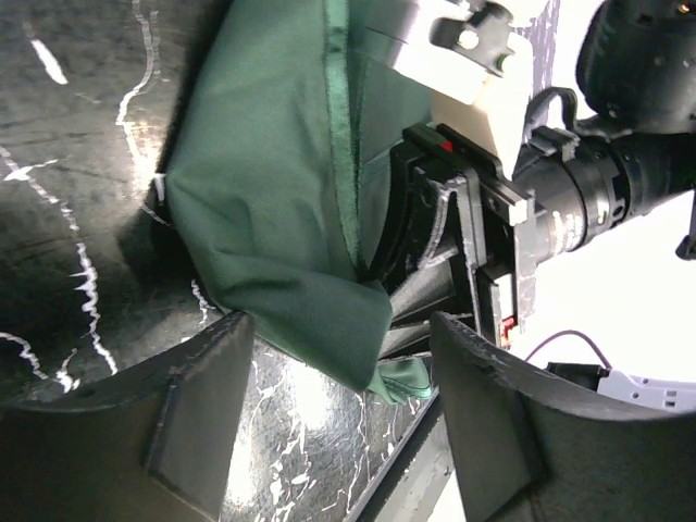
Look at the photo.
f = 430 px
Could you tell me how far apart the spot at <644, 206> and the spot at <119, 127> really are? Answer: 22.0 cm.
Could you tell me how far apart the spot at <74, 361> and the spot at <368, 44> really are? Answer: 13.9 cm.
Could you tell me how far apart the spot at <383, 412> and the spot at <585, 281> really are? Answer: 54.9 cm.
the spot at <585, 281> vs the spot at <368, 44>, which is further away Answer: The spot at <585, 281>.
For my depth test, please say which of the spot at <653, 272> and the spot at <644, 206> is the farther object. Answer: The spot at <653, 272>.
Looking at this photo, is the spot at <383, 412> farther from the camera than the spot at <74, 361>? Write 1 for yes and 0 for no. Answer: 1
